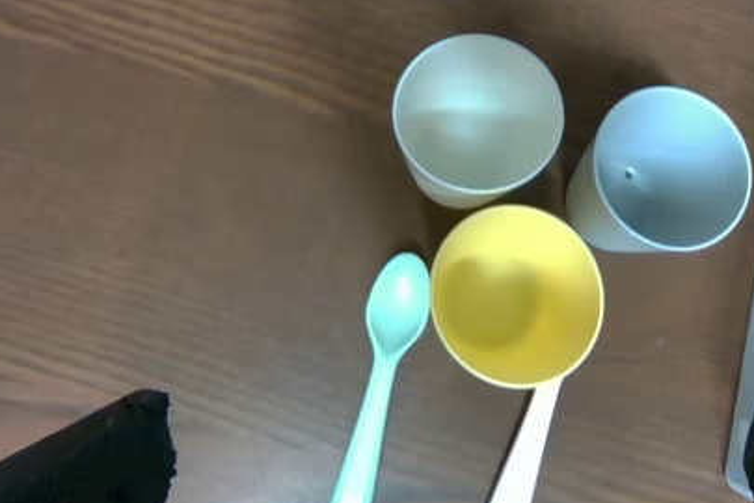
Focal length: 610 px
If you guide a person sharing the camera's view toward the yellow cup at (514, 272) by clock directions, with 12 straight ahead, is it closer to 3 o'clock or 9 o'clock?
3 o'clock.
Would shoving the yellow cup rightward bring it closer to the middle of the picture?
No.
